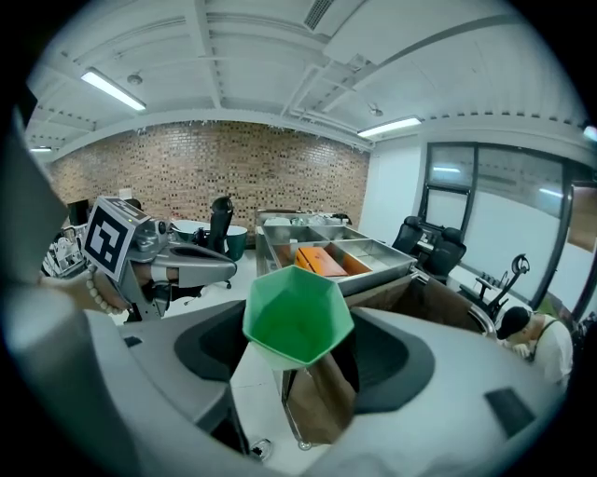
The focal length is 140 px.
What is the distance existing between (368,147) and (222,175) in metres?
3.251

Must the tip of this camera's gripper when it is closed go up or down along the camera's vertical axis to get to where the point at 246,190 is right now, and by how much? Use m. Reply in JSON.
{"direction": "up", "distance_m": 0.890}

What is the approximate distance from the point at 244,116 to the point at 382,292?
3.038 m

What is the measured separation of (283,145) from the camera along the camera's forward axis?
239.7cm

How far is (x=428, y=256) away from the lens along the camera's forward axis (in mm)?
1553

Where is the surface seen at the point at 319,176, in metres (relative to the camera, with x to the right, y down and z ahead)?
(0.420, -1.248, 2.819)

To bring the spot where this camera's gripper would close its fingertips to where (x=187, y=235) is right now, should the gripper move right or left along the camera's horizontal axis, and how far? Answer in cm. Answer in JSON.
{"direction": "left", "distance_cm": 163.9}

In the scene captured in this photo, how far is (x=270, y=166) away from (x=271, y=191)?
480 millimetres

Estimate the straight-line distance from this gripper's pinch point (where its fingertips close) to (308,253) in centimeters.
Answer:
26.8

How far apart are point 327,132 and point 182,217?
130.94 inches

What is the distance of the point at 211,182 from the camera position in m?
2.188

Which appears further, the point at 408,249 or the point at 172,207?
the point at 172,207

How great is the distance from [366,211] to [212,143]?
364.1 cm

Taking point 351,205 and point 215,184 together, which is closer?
point 215,184

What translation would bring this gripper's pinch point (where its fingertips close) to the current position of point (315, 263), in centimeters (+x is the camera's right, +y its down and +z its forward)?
(4.5, 1.4, 22.3)

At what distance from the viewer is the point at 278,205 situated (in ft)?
8.982

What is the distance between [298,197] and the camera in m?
2.822

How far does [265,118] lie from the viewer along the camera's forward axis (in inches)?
82.09

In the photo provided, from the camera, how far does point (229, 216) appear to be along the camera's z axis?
60.75 inches

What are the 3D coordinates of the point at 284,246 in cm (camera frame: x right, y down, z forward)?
(-4.6, 3.5, 43.9)

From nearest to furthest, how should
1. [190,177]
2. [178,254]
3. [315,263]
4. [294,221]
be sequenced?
1. [178,254]
2. [315,263]
3. [294,221]
4. [190,177]

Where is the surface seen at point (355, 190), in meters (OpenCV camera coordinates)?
(1.381, -1.105, 3.221)

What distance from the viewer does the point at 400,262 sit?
0.440 m

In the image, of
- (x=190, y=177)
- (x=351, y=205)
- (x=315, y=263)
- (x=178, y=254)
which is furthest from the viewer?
(x=351, y=205)

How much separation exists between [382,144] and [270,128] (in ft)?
8.212

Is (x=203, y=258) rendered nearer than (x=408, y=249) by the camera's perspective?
Yes

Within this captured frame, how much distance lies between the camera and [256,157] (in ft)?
7.599
